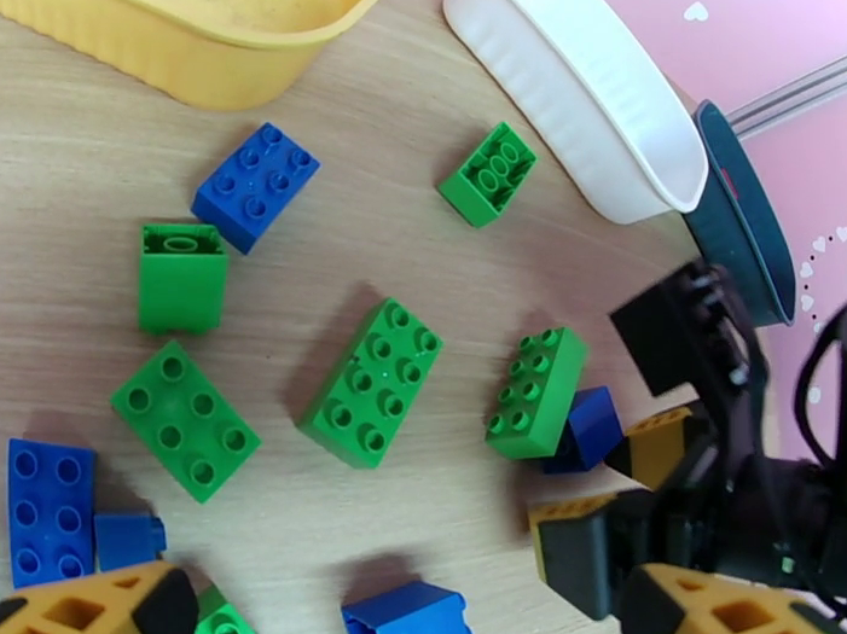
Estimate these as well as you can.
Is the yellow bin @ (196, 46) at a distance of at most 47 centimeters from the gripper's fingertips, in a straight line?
Yes.
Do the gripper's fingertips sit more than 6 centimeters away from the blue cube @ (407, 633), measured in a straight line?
Yes.
